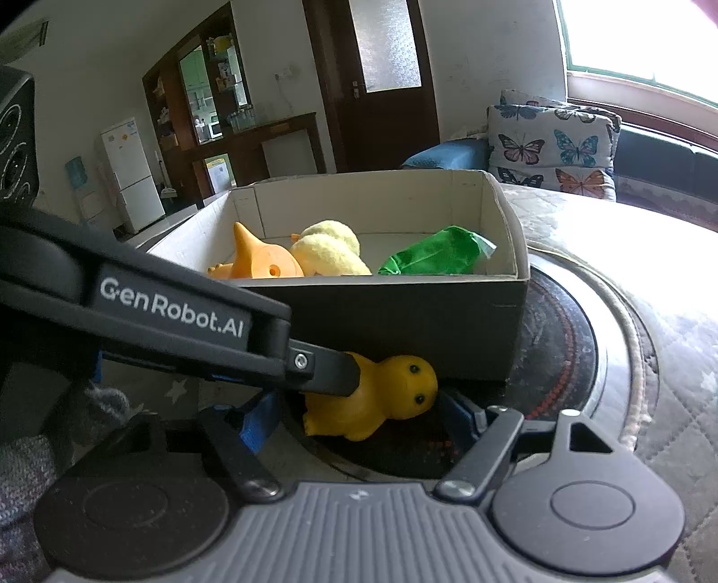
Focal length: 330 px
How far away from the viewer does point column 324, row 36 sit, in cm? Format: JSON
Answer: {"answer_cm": 180.3}
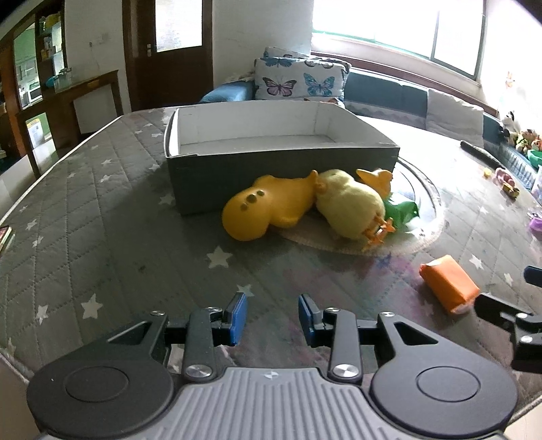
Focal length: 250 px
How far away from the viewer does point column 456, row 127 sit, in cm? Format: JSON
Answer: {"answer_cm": 148.7}
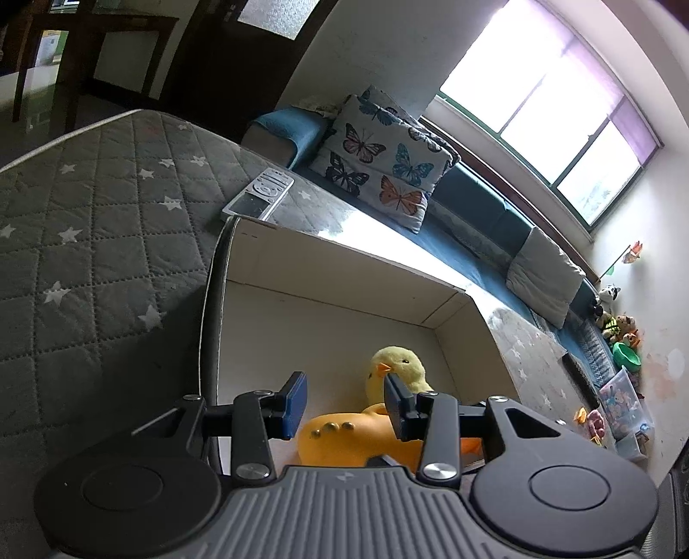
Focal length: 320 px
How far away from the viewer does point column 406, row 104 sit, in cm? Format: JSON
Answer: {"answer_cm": 157.7}
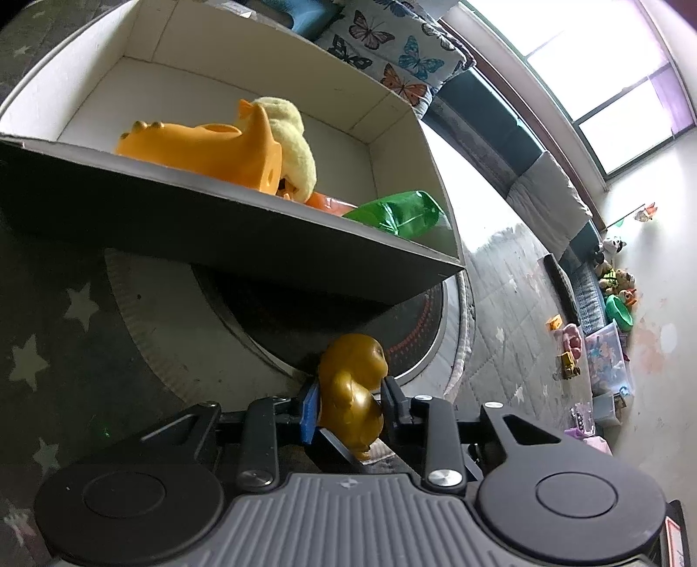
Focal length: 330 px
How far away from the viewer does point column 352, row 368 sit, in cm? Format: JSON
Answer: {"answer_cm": 15.7}
